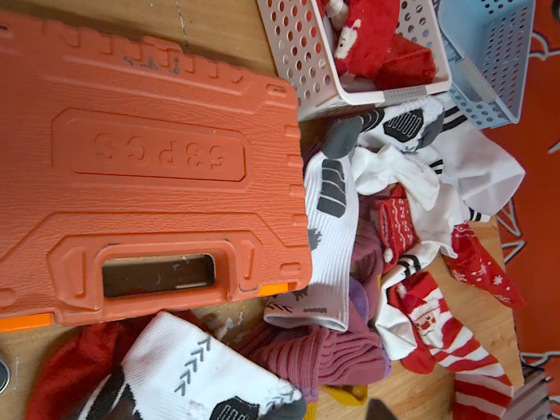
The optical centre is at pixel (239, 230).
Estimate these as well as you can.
Give me the position of the white sock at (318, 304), taking the gripper's closed fingertip point as the reference, in mm along the camera axes (x right, y down, z forward).
=> (69, 23, 238)
